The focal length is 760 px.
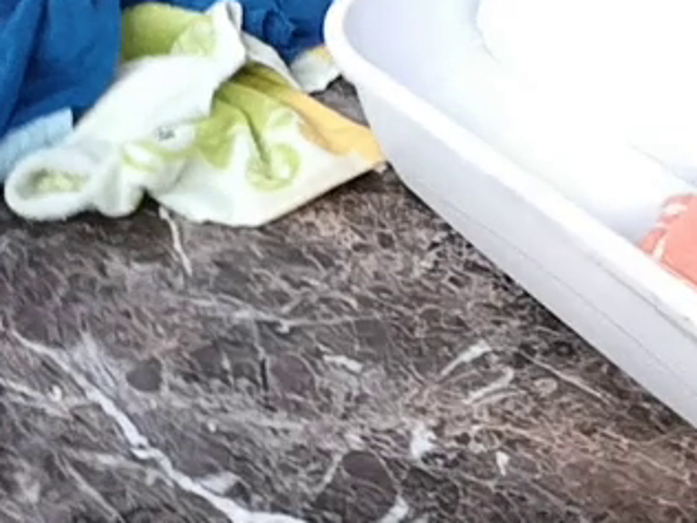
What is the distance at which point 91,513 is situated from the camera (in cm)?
26.1

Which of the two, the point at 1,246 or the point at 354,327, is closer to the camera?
the point at 354,327

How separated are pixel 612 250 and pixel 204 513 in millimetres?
165

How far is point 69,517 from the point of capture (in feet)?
0.85

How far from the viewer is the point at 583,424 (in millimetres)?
273

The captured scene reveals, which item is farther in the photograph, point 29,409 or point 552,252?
point 29,409

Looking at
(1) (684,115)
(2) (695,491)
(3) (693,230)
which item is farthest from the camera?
(1) (684,115)

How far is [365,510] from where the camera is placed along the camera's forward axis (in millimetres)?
258

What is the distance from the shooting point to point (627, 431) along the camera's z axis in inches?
10.59

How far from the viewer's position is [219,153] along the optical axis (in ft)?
1.19

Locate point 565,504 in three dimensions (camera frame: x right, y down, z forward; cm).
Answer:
(7.9, 8.5, 25.4)

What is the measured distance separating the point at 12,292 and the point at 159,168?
3.71 inches

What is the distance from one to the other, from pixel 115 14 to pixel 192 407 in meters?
0.22

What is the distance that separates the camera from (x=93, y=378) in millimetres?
301

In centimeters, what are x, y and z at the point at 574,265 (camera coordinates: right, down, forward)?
(7.6, 0.2, 24.6)

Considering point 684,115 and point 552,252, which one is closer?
point 552,252

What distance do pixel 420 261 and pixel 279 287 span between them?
0.06 m

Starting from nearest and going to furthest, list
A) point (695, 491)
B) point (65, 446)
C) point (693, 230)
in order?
point (693, 230) → point (695, 491) → point (65, 446)

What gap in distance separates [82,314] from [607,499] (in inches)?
9.16

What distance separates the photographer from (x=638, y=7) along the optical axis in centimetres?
33.1

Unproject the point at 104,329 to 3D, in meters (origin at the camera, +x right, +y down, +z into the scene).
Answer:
(-0.106, 0.031, 0.318)

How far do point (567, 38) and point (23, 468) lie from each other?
1.011 ft

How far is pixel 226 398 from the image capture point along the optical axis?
292mm
